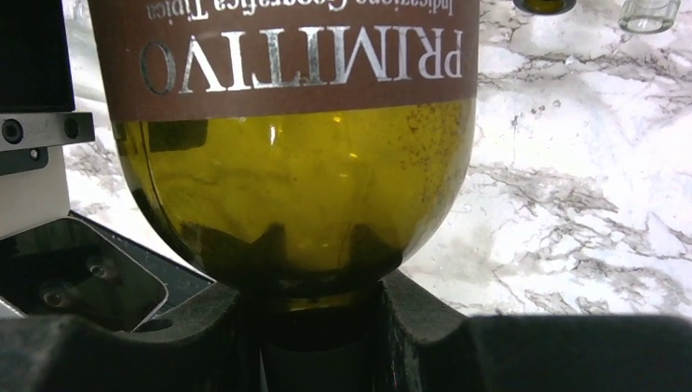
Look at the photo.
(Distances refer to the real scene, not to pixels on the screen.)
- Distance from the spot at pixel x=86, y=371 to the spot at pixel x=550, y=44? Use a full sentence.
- A straight line from the spot at pixel x=550, y=44 to the spot at pixel x=86, y=371 would be 38.9 centimetres long.
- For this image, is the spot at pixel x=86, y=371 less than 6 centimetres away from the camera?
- yes
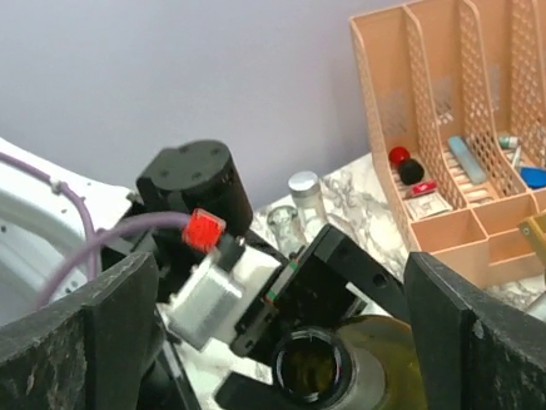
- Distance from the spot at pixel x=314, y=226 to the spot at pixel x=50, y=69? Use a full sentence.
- A straight line from the spot at pixel x=50, y=69 to the spot at pixel x=314, y=226 would be 42.5 centimetres long.
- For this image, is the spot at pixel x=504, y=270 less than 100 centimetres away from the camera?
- yes
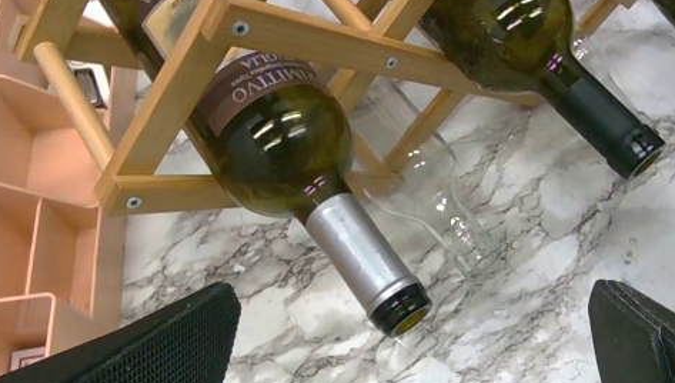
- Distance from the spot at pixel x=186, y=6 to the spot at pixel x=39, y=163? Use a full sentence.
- A straight line from the spot at pixel x=39, y=163 to the spot at pixel x=186, y=6 would be 22.2 centimetres long.
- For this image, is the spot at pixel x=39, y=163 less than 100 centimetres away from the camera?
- yes
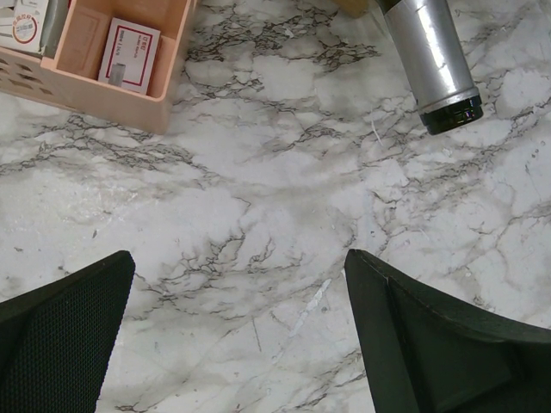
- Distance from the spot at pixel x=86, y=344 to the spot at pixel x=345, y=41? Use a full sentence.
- A straight line from the spot at pixel x=345, y=41 to the spot at pixel x=86, y=344 would be 33.8 centimetres long.
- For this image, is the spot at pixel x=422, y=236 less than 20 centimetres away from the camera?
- no
